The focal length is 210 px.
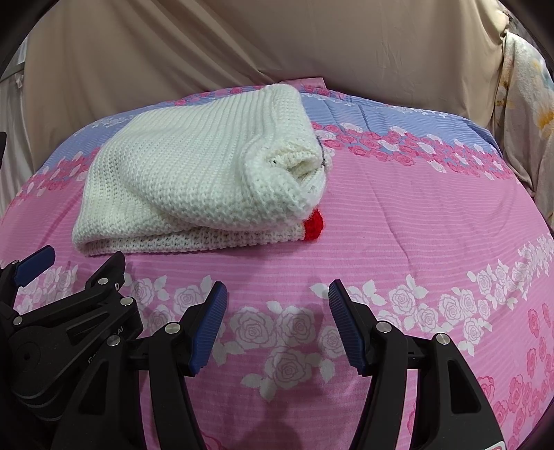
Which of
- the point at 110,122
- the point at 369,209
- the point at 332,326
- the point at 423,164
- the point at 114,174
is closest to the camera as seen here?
the point at 332,326

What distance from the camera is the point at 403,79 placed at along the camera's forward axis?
390mm

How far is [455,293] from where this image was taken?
127mm

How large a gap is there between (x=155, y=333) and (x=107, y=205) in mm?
127

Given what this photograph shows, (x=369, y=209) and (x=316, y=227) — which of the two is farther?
(x=369, y=209)

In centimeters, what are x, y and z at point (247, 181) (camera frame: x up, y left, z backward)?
(2.6, 1.5, -10.7)

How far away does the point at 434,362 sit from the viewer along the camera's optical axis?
5.0 centimetres

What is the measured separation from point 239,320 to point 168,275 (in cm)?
6.3

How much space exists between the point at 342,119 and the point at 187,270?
0.358 meters

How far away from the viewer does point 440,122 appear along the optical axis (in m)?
0.372

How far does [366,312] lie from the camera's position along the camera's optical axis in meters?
0.087

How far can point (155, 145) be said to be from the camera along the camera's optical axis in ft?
0.476

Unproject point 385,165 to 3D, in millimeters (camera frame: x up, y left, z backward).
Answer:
(88, -141, -246)

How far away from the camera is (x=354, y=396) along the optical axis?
91 millimetres

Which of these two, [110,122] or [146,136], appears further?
[110,122]

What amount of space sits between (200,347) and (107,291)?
63 mm

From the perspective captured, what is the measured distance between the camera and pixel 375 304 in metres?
0.130

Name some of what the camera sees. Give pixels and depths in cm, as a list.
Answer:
- red tuft [314,225]: 15.1 cm
- pink rose-print bedspread [398,249]: 15.8 cm
